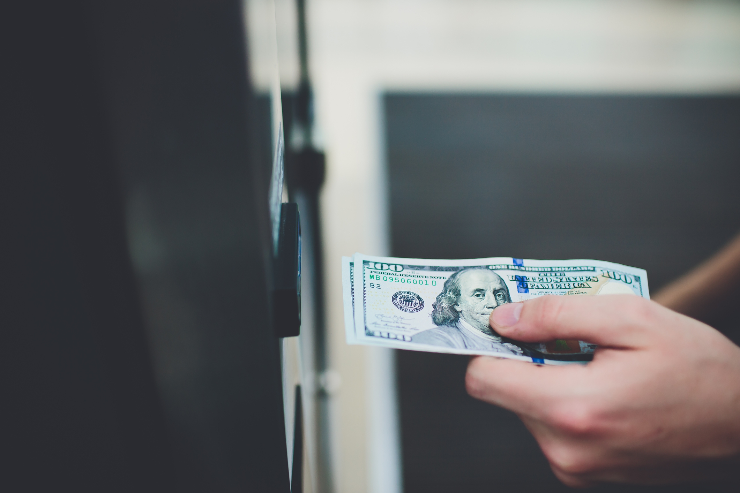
- Roughly how long would you say the hundred dollar bill at x=468, y=302 is? Use a full sentence.
- The longest visible dimension of the hundred dollar bill at x=468, y=302 is 15.8 cm.
